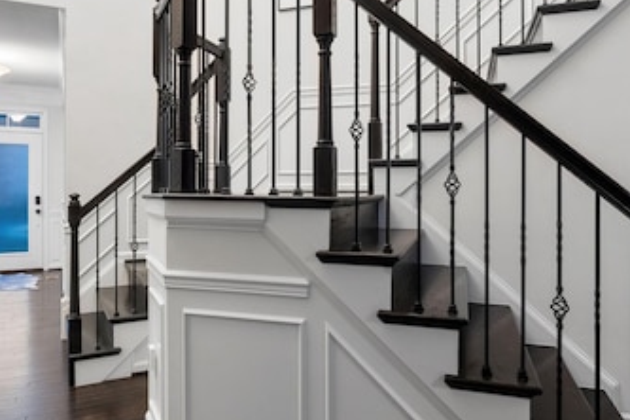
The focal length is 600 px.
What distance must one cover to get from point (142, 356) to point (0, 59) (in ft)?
14.9

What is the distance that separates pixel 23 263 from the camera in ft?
29.6

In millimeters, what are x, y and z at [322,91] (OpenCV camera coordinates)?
(29, -450, 2250)

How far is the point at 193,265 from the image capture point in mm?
2396

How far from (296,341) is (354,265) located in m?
0.38

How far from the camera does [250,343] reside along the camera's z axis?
7.69 ft

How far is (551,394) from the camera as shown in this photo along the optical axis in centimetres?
231

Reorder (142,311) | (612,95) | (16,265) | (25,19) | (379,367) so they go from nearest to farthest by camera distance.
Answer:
(379,367), (612,95), (142,311), (25,19), (16,265)

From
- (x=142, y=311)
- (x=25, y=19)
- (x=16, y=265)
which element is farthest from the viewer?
(x=16, y=265)

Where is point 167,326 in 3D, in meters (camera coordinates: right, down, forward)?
(-0.61, 0.48, 2.47)

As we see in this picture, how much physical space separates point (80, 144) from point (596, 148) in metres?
3.90

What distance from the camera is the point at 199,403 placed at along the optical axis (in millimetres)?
2445

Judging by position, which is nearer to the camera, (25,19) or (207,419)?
(207,419)

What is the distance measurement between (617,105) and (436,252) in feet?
3.84

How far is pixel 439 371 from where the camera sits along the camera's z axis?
207cm

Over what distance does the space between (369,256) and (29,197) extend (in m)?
8.35

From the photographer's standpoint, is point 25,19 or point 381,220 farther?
point 25,19

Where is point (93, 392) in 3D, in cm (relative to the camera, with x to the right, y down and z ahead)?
(-137, 112, 371)

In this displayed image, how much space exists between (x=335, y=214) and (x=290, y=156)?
2.42 m

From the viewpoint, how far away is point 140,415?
3343 millimetres

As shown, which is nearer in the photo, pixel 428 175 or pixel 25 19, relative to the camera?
pixel 428 175

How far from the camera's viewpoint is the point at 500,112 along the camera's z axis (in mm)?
1982

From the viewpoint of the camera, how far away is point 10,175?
29.4 feet
